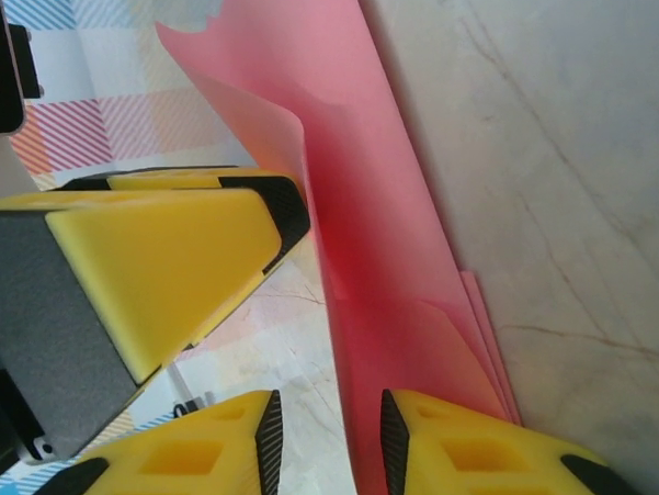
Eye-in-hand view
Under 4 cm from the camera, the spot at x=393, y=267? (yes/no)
No

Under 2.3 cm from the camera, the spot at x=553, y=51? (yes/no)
No

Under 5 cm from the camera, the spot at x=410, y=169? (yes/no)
No

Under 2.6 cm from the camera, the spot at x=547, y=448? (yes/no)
No

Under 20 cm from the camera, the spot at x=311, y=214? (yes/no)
Yes

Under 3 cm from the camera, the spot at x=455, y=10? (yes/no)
No

